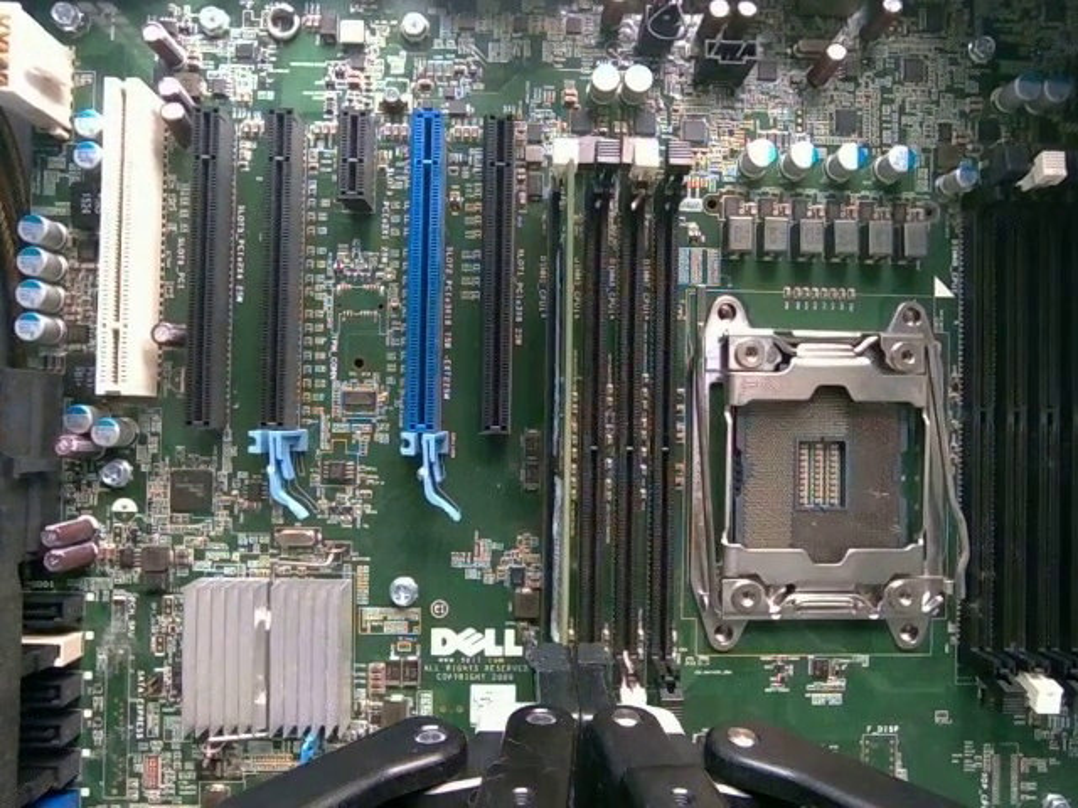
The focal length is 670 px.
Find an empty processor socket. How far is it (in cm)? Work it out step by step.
Location: (821, 462)
Edge pixels: (816, 333), (819, 619)
Size in the image = √((819 - 816)² + (619 - 333)²) = 286 px
Physical size ≈ 8.3 cm
Depth = focal length · physical size / size in the image = 670 · 8.3 / 286 = 19.4 cm
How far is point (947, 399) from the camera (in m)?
0.20
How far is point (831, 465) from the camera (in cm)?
19.5
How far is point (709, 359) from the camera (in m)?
0.19
